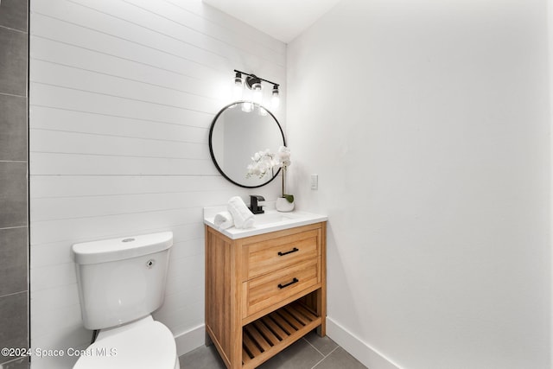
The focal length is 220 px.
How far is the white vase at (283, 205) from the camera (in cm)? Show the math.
Opposite edges: (275, 205), (294, 205)
Actual span ≈ 16.1 cm
Span in pixels = 294 − 275 = 19 px
Distance from the camera = focal length × actual span ÷ span in pixels = 220 × 16.1 ÷ 19 = 186.4 cm
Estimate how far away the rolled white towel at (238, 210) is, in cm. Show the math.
Opposite edges: (233, 196), (247, 228)
Actual span ≈ 20.4 cm
Span in pixels = √((247 − 233)² + (228 − 196)²) = 35 px
Distance from the camera = focal length × actual span ÷ span in pixels = 220 × 20.4 ÷ 35 = 128.2 cm
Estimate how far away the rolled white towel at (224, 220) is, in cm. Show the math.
Opposite edges: (213, 220), (233, 220)
Actual span ≈ 11.3 cm
Span in pixels = 233 − 213 = 20 px
Distance from the camera = focal length × actual span ÷ span in pixels = 220 × 11.3 ÷ 20 = 124.3 cm
